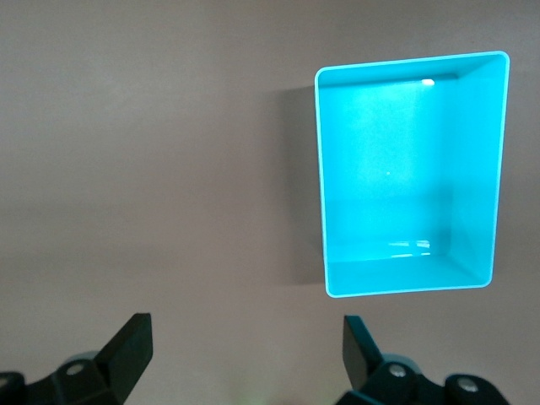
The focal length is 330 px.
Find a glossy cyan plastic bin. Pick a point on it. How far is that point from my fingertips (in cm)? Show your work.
Where the fingertips would meet: pixel (250, 322), depth ≈ 16.4 cm
Glossy cyan plastic bin: pixel (406, 110), depth ≈ 51.3 cm
Ahead = object depth − fingertip depth = 51.3 − 16.4 = 34.9 cm
Right of the fingertips ≈ 22.3 cm
Down from the fingertips ≈ -20.8 cm
Total distance = √(ahead² + right² + down²) = √(34.9² + 22.3² + (-20.8)²) = 46.3 cm
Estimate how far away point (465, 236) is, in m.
0.520
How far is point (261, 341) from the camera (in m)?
0.617
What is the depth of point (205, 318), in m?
0.609
